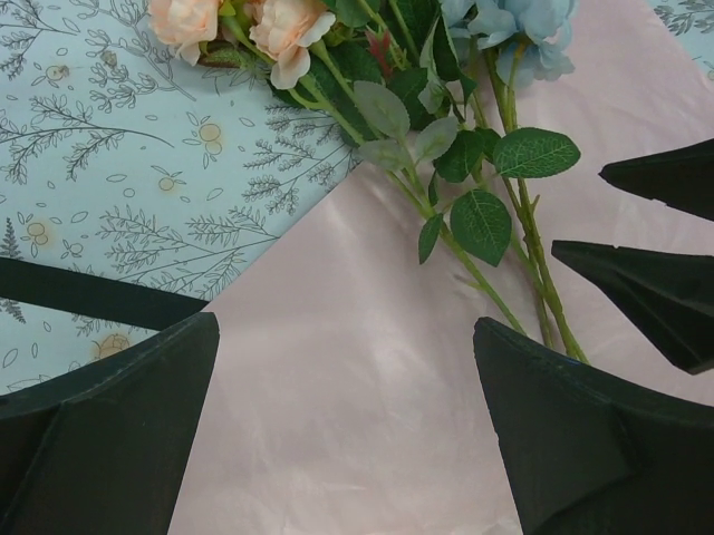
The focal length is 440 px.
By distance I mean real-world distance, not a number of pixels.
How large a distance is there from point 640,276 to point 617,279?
24 millimetres

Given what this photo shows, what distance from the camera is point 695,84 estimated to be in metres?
0.352

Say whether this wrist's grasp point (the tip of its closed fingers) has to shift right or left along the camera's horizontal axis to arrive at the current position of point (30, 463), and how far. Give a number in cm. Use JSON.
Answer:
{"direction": "left", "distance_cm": 4.5}

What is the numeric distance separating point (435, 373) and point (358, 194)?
0.135m

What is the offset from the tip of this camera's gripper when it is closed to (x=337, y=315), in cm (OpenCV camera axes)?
(-0.6, 1.1, 14.1)

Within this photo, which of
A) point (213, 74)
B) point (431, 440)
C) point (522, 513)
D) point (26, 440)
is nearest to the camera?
point (26, 440)

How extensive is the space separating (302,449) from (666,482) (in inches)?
9.95

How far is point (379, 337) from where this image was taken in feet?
0.972

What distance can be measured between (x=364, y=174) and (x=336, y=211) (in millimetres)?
32

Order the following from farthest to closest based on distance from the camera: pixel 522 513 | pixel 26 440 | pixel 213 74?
1. pixel 213 74
2. pixel 522 513
3. pixel 26 440

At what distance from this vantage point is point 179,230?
27.1 centimetres

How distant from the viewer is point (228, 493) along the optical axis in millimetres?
276

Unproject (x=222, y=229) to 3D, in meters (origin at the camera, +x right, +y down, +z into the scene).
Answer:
(-0.079, -0.027, 0.277)

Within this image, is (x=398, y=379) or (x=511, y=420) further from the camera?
(x=398, y=379)

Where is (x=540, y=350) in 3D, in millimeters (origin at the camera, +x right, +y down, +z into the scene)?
(47, 19, 107)

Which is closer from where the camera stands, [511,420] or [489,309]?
[511,420]

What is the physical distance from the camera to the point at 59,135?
10.15 inches

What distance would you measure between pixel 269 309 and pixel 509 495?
8.69 inches

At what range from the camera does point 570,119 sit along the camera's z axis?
32.7 centimetres

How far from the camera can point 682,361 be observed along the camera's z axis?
0.188 metres

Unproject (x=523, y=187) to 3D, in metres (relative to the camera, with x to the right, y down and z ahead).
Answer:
(0.120, -0.057, 0.299)

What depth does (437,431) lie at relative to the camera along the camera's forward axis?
305mm

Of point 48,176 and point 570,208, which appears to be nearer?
point 48,176

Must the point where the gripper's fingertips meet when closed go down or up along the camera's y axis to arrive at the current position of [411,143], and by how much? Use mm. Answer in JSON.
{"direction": "up", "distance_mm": 95}

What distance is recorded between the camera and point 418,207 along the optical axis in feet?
0.937

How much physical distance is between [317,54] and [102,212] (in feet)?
0.531

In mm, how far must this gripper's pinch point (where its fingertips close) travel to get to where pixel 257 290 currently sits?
143
